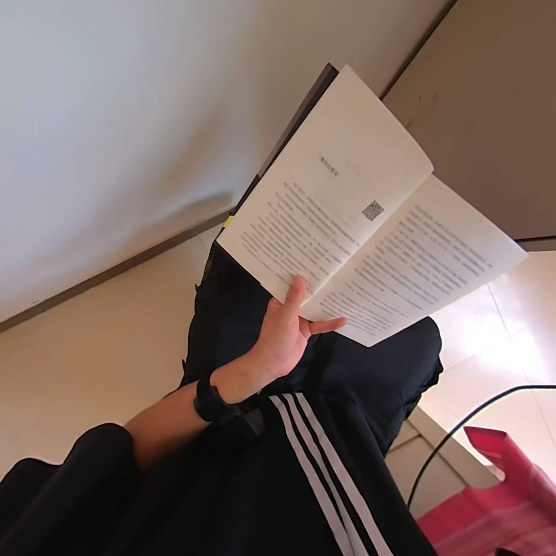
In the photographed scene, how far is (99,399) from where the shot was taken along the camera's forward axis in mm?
810

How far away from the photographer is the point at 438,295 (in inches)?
11.03

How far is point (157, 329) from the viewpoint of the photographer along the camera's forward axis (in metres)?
0.85

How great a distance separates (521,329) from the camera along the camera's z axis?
0.99 m

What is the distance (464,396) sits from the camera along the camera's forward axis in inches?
36.03

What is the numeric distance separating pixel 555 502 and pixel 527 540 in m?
0.09

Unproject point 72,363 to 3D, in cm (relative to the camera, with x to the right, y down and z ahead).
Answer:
(-68.9, 28.7, 81.8)

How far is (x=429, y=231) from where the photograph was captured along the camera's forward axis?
24.9 centimetres

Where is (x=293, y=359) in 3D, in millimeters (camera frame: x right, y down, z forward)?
(20, 105, 315)

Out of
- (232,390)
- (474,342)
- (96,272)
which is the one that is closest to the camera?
(232,390)

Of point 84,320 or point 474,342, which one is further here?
point 474,342

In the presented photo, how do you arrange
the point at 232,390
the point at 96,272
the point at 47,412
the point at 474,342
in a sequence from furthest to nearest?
the point at 474,342 → the point at 47,412 → the point at 96,272 → the point at 232,390

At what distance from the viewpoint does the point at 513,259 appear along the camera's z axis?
9.56 inches

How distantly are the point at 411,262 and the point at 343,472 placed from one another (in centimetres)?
23.2

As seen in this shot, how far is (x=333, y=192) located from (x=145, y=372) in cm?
88.1

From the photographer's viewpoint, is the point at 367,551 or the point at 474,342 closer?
the point at 367,551

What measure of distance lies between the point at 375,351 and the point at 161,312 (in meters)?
0.70

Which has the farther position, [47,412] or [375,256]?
[47,412]

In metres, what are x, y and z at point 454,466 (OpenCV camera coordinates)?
(0.450, 0.481, 0.624)

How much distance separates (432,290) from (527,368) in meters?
1.15

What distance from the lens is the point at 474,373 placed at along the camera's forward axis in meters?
0.94

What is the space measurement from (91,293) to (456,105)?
1.08 metres

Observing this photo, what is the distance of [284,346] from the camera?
0.29 meters
